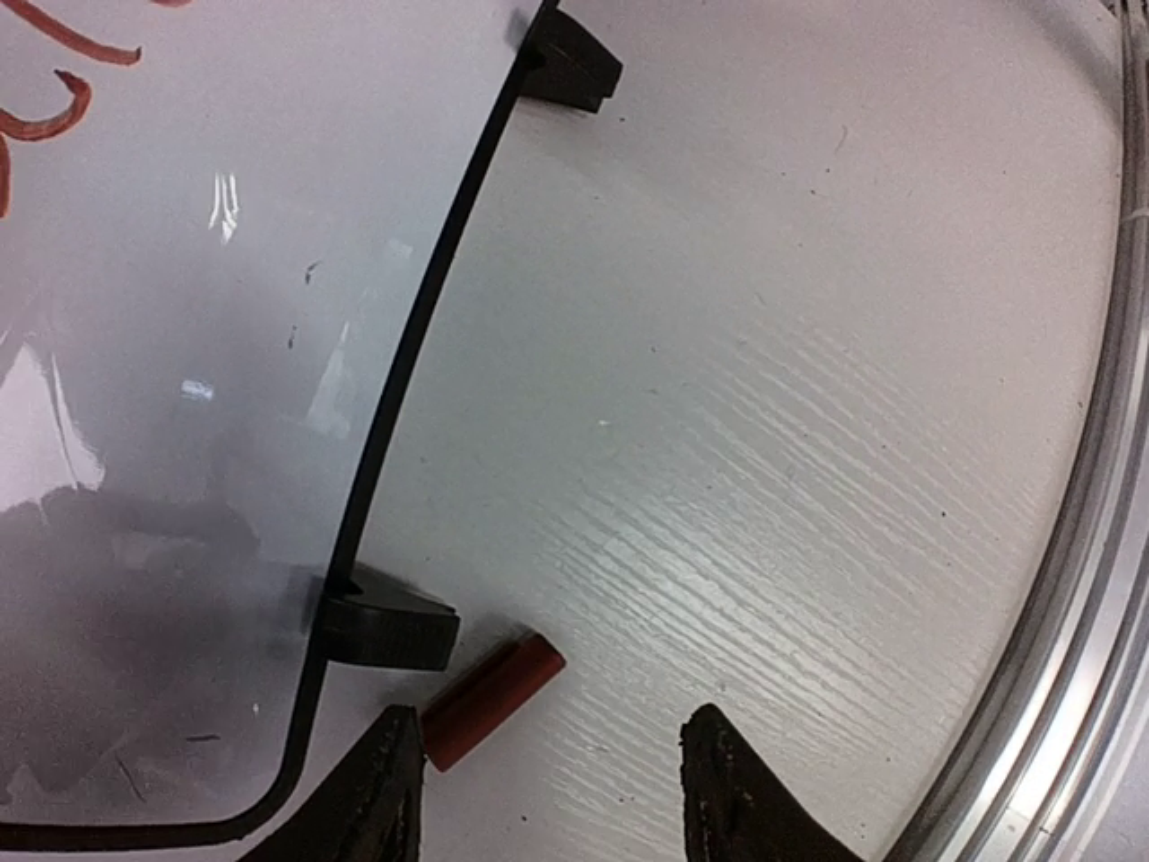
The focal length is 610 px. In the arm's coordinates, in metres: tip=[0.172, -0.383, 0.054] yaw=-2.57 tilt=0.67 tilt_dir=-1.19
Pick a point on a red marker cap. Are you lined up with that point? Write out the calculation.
Red marker cap: at (489, 701)
Where the gripper would land if it went straight down: (531, 672)
Offset right in the picture ≈ -0.011 m
Offset up in the picture ≈ -0.007 m
Picture right, in the arm's axes = (cos(yaw), sin(yaw)) = (cos(-2.57), sin(-2.57)) = (-0.841, -0.541)
Picture up, in the arm's axes = (-sin(yaw), cos(yaw)) = (0.541, -0.841)
Move = offset right * picture right + offset up * picture up = -0.011 * (-0.841, -0.541) + (-0.007) * (0.541, -0.841) = (0.005, 0.012) m
Goal = tip + move = (0.172, -0.383) + (0.005, 0.012) = (0.177, -0.371) m
Length of the move = sqrt(0.005^2 + 0.012^2) = 0.013 m
Lined up (within 0.02 m)? 0.013 < 0.02, so yes
